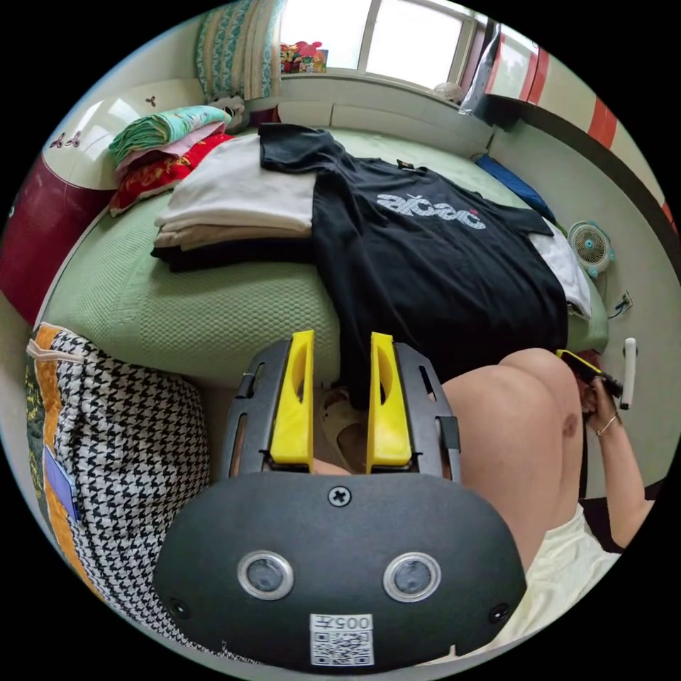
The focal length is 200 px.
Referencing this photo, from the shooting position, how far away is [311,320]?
24.4cm

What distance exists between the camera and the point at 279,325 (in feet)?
0.778

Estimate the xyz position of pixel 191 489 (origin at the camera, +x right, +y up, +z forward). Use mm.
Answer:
(-390, -373, 342)

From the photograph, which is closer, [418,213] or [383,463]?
[383,463]

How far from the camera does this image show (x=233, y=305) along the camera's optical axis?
230 mm

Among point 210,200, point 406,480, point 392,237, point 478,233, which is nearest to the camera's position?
point 406,480

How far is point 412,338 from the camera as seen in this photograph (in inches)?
9.97

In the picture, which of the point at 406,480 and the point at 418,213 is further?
the point at 418,213

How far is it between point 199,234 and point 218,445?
1.967 ft

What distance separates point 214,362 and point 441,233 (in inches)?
17.69

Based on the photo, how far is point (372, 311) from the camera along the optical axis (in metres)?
0.237

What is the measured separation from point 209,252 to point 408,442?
0.318m

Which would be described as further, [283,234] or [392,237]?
[392,237]

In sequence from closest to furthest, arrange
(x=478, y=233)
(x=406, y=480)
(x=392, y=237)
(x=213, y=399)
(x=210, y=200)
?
(x=406, y=480)
(x=210, y=200)
(x=392, y=237)
(x=478, y=233)
(x=213, y=399)

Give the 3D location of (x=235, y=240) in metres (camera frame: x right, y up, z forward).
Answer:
(-0.146, 0.141, 0.226)

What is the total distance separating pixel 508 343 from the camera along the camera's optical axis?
0.272 metres

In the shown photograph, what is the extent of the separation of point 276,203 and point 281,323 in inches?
6.69

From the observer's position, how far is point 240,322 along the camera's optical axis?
0.753 feet

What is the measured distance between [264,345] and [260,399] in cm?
17.1

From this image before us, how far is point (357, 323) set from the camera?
9.25 inches

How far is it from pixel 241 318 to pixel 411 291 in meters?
0.225

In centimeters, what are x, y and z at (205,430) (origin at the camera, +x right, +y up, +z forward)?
(-41.6, -25.7, 48.9)

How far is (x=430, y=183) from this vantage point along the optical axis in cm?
43.2
